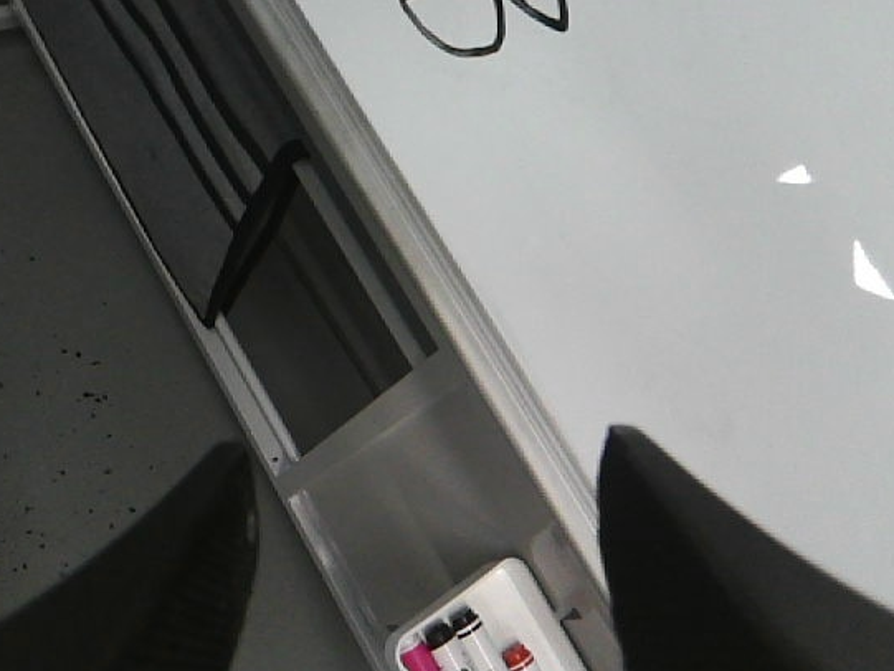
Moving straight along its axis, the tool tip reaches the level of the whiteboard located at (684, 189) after 174 millimetres.
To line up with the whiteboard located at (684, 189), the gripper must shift right.
